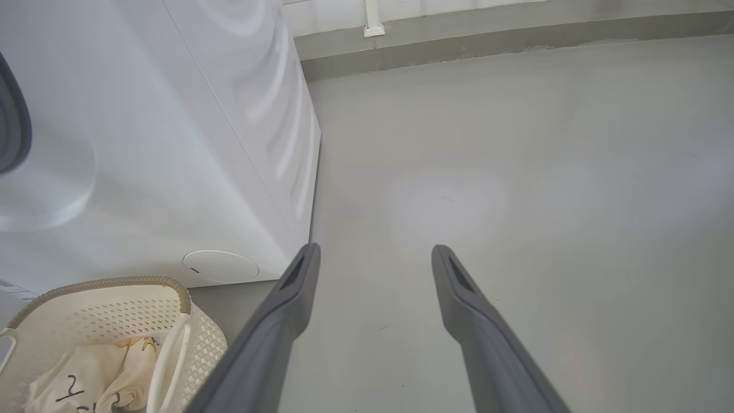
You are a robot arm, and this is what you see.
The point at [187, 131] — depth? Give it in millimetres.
Approx. 240 mm.
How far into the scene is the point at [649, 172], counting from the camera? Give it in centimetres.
Approx. 48.6 cm.
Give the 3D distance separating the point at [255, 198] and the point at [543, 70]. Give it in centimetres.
Approx. 84.1 cm.
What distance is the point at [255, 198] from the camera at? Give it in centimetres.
Approx. 33.1 cm.
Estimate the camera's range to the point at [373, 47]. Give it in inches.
Approx. 32.9 in.
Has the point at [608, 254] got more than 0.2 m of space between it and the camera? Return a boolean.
True
